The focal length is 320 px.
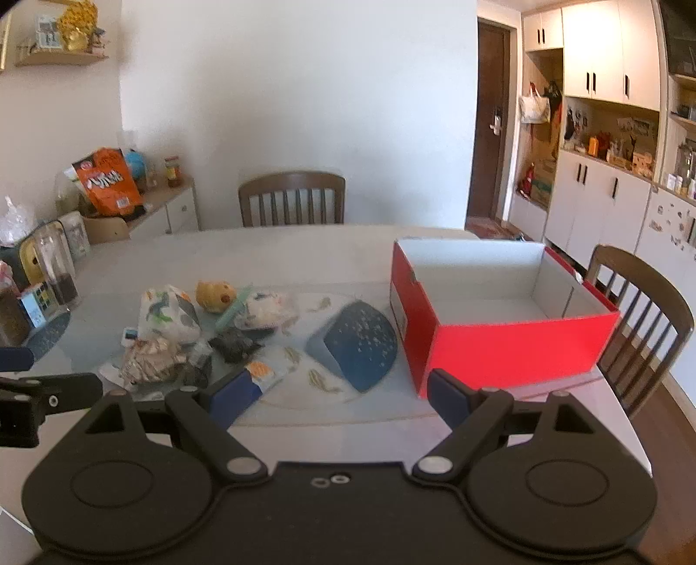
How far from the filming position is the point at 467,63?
1.086 metres

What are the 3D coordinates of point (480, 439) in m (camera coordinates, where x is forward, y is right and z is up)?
(0.065, 0.033, -0.033)

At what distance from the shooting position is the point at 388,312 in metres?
0.506

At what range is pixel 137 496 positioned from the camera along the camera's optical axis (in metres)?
0.040

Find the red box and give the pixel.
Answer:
[500, 317]

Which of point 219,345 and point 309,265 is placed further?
point 309,265

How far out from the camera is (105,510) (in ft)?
0.114

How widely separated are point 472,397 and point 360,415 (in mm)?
263

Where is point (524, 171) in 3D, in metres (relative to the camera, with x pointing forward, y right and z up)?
(2.662, 1.825, 1.241)

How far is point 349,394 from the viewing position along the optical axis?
1.199 feet

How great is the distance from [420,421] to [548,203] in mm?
2741

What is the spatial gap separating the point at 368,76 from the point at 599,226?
1.848 m

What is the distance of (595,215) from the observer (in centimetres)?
172.4

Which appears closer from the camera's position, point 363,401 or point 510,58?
point 363,401

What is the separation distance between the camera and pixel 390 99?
1.187 m

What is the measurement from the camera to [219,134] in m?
1.223

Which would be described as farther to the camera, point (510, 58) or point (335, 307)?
point (510, 58)

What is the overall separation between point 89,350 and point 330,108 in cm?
124.3
